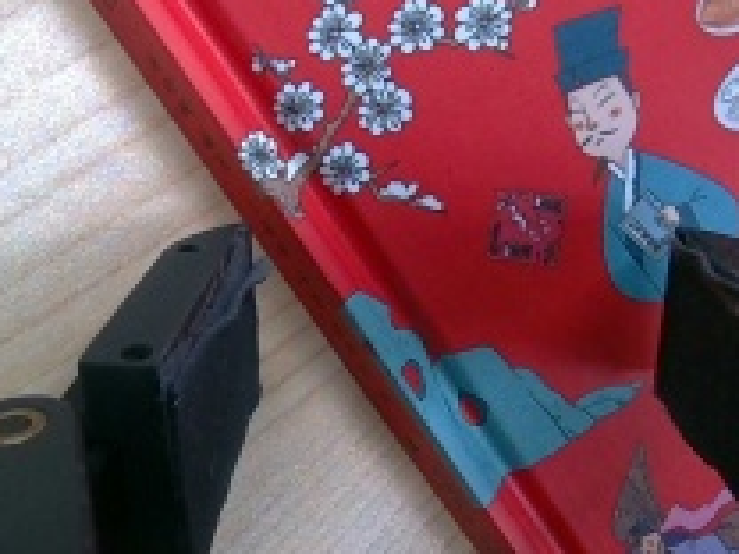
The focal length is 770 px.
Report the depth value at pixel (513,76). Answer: about 9.4 centimeters
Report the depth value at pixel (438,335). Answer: about 10.1 centimeters
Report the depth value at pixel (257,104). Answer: about 9.6 centimeters
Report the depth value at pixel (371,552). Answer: about 11.2 centimeters
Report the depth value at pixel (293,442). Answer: about 10.9 centimeters
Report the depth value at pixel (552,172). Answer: about 9.7 centimeters
